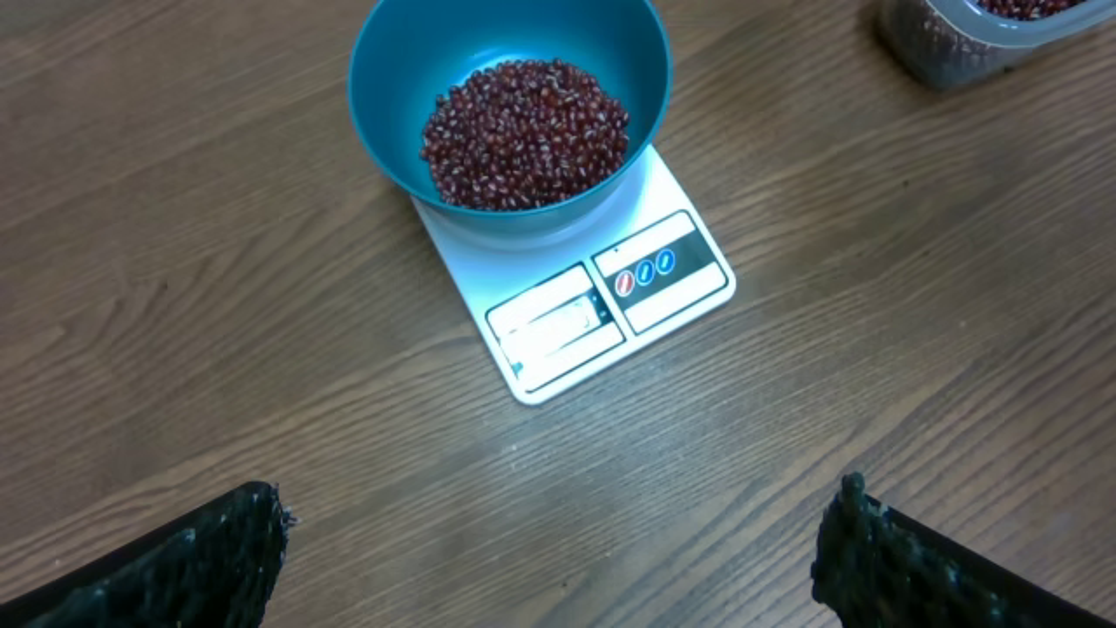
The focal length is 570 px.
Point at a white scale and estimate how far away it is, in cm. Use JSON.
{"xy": [579, 290], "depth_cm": 34.4}
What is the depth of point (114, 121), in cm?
41.8
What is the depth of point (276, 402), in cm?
35.3
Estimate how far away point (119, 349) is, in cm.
36.6
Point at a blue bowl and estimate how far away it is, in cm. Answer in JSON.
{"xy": [431, 40], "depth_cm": 33.8}
